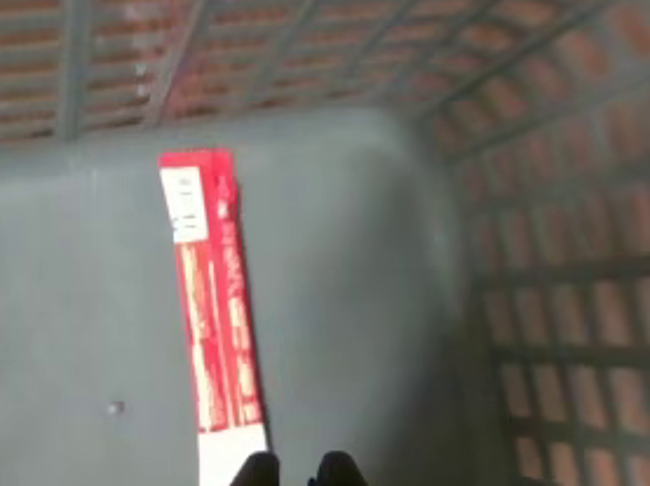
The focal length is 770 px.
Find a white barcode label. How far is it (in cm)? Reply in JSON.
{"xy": [181, 179], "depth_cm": 34.1}
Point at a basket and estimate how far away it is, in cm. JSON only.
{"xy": [594, 48], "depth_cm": 27.4}
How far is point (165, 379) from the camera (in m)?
0.328
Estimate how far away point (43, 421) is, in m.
0.310
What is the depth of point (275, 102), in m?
0.331
